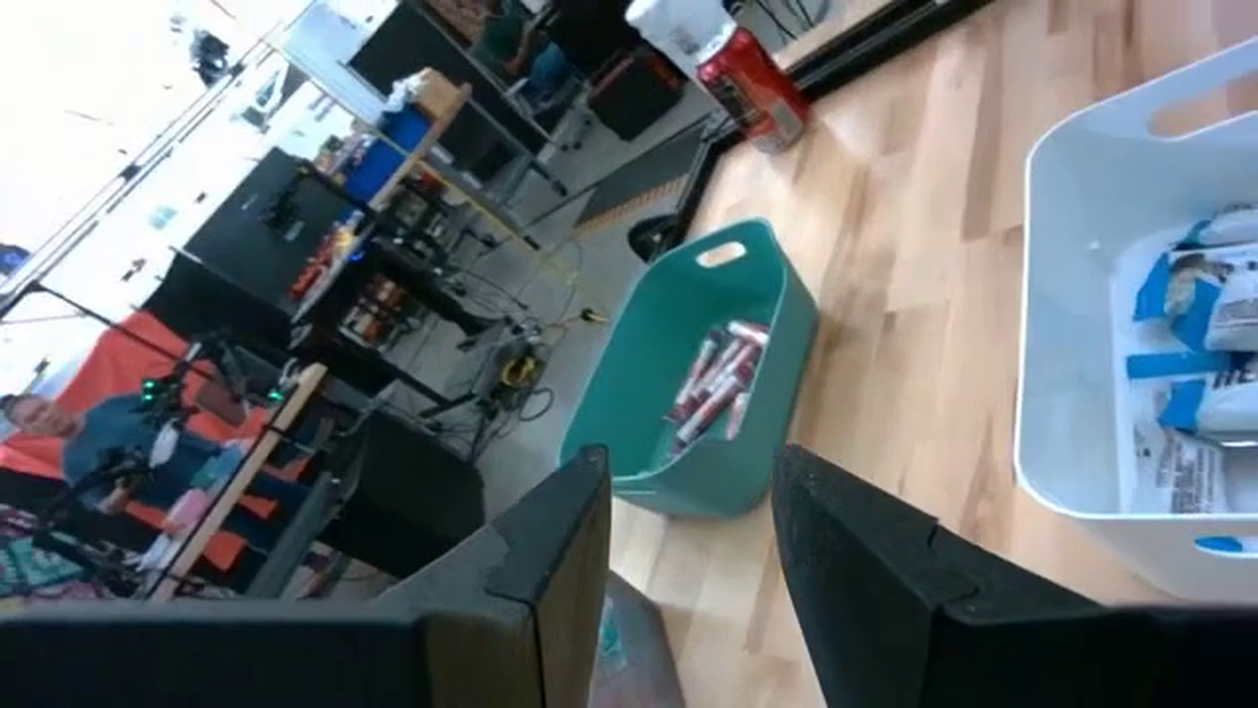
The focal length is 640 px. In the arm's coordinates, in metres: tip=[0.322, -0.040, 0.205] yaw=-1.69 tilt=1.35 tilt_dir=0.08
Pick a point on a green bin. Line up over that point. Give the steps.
Green bin: pixel (704, 482)
Where the gripper would land: below the image
Error right in the image ≈ -0.106 m
Error up in the image ≈ 0.177 m
Image right, in the arm's axes = (cos(yaw), sin(yaw)) = (cos(-1.69), sin(-1.69)) = (-0.119, -0.993)
Image up, in the arm's axes = (-sin(yaw), cos(yaw)) = (0.993, -0.119)
Move = error right × image right + error up × image up = -0.106 × (-0.119, -0.993) + 0.177 × (0.993, -0.119) = (0.188, 0.084) m
Goal = tip + move = (0.322, -0.040) + (0.188, 0.084) = (0.510, 0.044) m
Length of the move = √(0.188² + 0.084²) = 0.206 m
Lined up before moving (within 0.02 m)? 0.206 ≥ 0.02, so no
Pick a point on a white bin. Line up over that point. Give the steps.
White bin: pixel (1125, 185)
Where the gripper would land: below the image
Error right in the image ≈ 0.144 m
Error up in the image ≈ 0.203 m
Image right, in the arm's axes = (cos(yaw), sin(yaw)) = (cos(-1.69), sin(-1.69)) = (-0.119, -0.993)
Image up, in the arm's axes = (-sin(yaw), cos(yaw)) = (0.993, -0.119)
Move = error right × image right + error up × image up = 0.144 × (-0.119, -0.993) + 0.203 × (0.993, -0.119) = (0.184, -0.167) m
Goal = tip + move = (0.322, -0.040) + (0.184, -0.167) = (0.506, -0.207) m
Length of the move = √(0.184² + (-0.167)²) = 0.248 m
Lined up before moving (within 0.02 m)? 0.248 ≥ 0.02, so no
